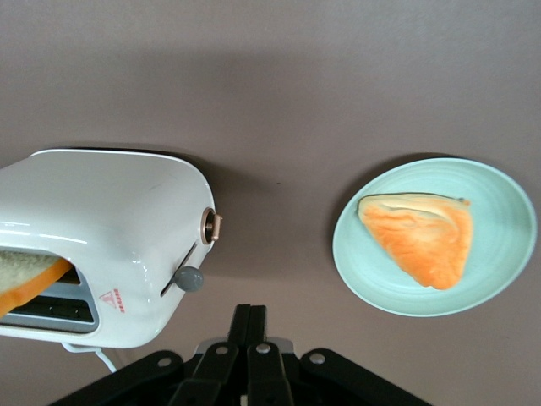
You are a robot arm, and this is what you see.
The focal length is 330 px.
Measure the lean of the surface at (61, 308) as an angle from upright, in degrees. roughly 78°
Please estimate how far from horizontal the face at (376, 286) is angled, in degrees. roughly 24°
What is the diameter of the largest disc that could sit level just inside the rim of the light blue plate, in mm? roughly 191 millimeters
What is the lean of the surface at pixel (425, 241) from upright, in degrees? roughly 75°
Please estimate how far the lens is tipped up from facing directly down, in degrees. roughly 28°
